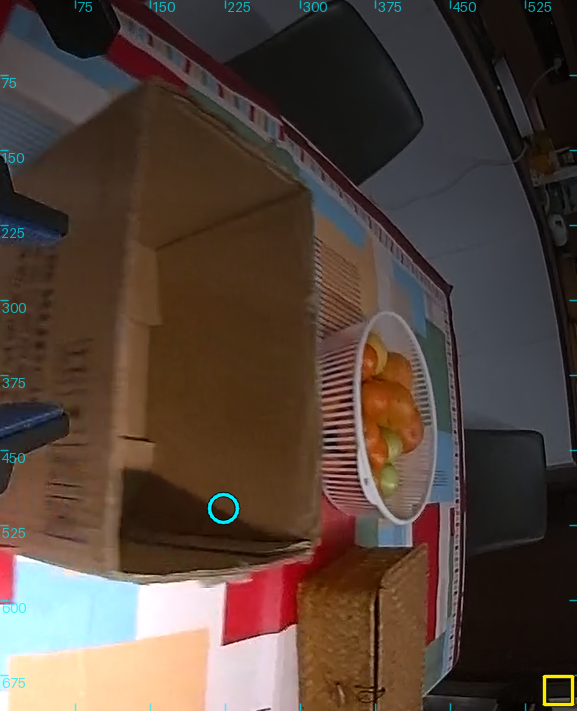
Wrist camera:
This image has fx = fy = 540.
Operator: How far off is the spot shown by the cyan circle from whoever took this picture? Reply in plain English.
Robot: Relative to the camera, the spot shown by the cyan circle sits at a depth of 12.6 inches.
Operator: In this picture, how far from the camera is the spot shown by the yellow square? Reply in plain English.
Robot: Measured from the camera, the spot shown by the yellow square is 65.7 inches away.
